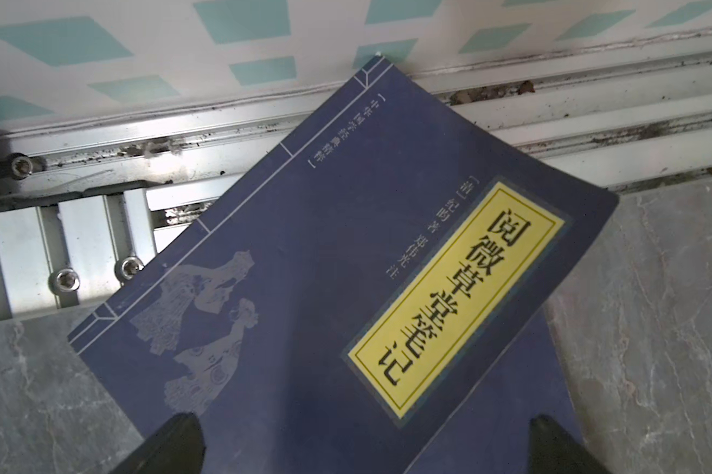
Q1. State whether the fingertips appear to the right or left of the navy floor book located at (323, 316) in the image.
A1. right

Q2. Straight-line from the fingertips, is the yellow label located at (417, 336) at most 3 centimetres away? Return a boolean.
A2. false

